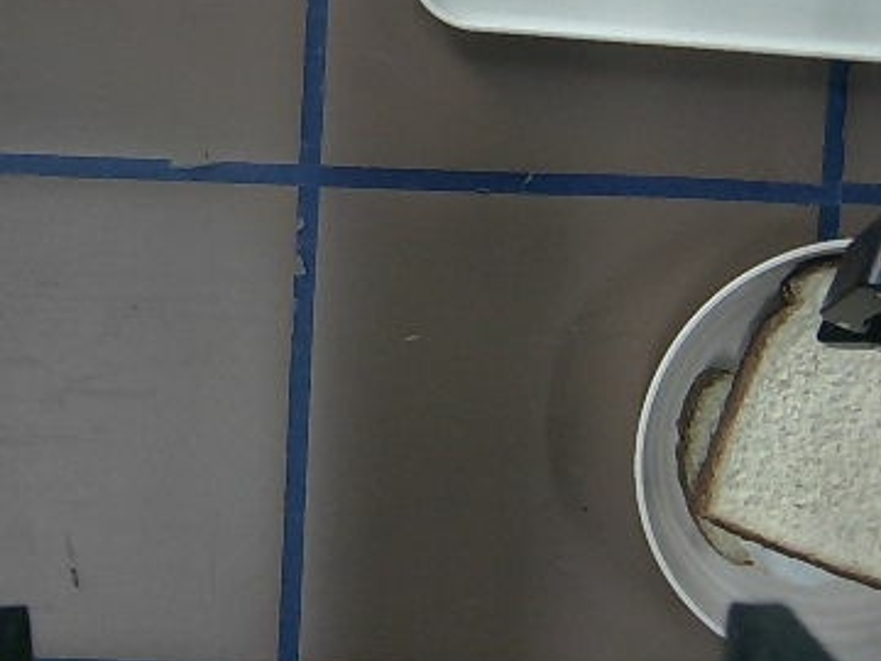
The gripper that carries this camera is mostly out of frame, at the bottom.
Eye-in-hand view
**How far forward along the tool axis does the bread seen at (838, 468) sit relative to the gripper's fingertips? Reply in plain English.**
32.2 cm or so.

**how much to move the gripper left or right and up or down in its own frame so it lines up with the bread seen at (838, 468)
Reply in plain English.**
Go 22.5 cm right and 8.3 cm down.

